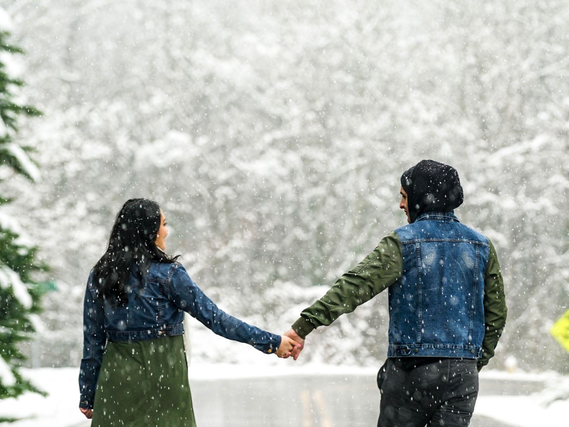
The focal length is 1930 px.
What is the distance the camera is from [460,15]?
205ft

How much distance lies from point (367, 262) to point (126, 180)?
54954mm

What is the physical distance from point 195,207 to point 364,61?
8.31 m

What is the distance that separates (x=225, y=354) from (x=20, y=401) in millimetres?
34302

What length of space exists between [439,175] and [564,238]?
1929 inches

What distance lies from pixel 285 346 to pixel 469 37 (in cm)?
5141

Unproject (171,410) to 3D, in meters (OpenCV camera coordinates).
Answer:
(-0.59, 1.03, 10.08)

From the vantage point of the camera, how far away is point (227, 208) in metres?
66.1

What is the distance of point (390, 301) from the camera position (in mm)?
10044

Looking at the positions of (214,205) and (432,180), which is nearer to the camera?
(432,180)

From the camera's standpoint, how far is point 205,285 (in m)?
65.7

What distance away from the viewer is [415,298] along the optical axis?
31.9ft

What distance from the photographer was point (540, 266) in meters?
59.3

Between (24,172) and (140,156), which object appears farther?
(140,156)

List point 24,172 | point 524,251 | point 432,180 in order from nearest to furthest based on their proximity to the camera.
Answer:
point 432,180
point 24,172
point 524,251

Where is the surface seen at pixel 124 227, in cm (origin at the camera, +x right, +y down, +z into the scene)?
(-84, 7, 1010)

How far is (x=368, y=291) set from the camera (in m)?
9.75

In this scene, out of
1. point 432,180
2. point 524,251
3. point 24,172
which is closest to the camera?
point 432,180

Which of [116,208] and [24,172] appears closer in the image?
[24,172]

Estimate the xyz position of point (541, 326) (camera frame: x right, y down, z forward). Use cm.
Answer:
(786, 346, 5912)

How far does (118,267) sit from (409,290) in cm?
151

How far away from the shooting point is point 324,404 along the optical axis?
3082 centimetres

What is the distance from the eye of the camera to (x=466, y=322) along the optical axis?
32.2ft
